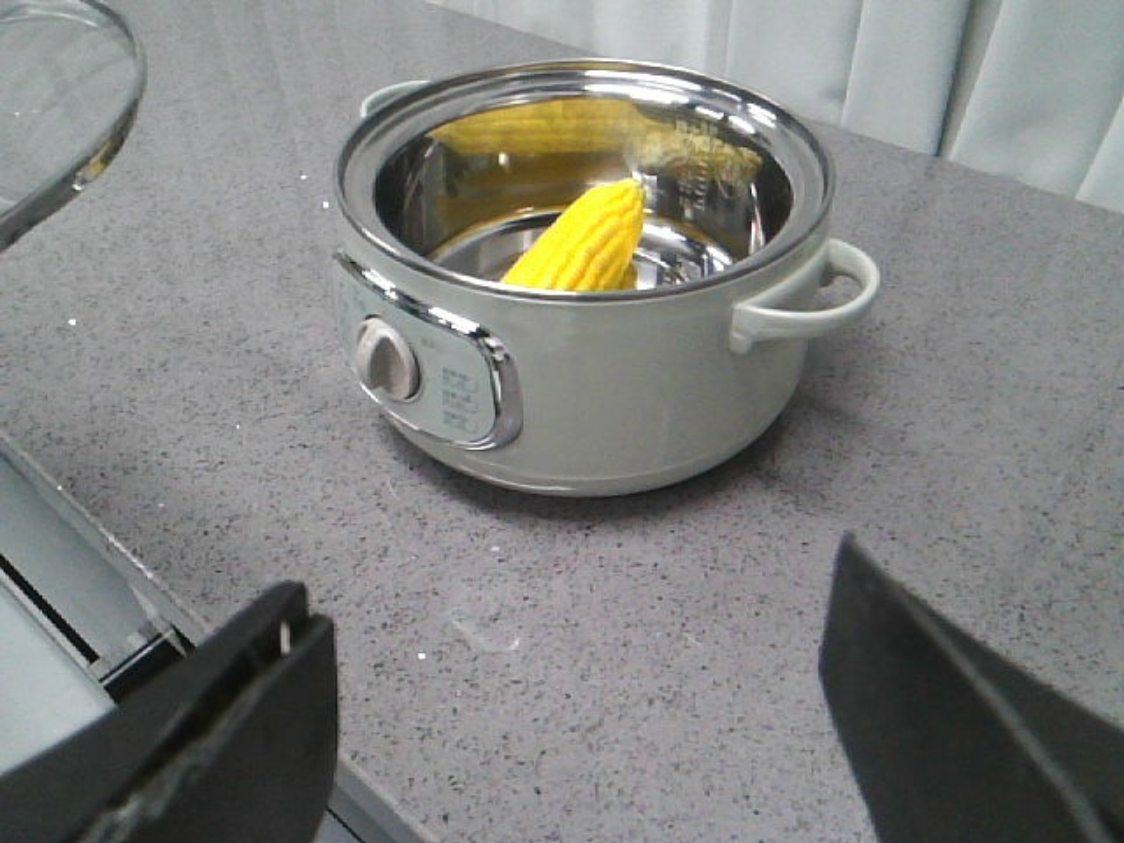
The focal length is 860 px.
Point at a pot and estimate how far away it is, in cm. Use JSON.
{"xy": [536, 390], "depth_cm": 36.2}
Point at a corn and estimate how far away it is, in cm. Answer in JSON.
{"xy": [583, 253], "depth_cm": 43.4}
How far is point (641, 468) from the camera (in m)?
0.395
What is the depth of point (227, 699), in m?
0.086
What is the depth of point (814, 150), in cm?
41.9
